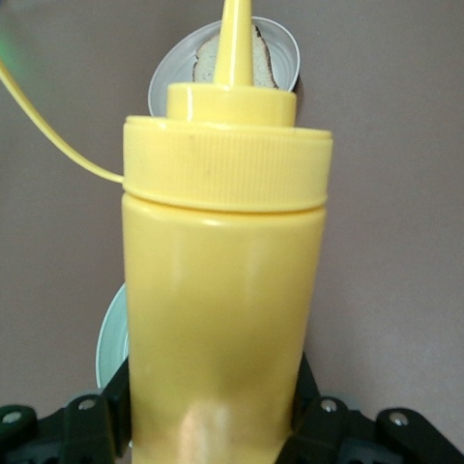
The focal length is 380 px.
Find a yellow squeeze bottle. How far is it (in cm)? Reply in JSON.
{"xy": [224, 184], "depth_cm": 7.8}
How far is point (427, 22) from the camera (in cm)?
42.4
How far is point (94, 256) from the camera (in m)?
0.440
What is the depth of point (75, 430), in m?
0.101
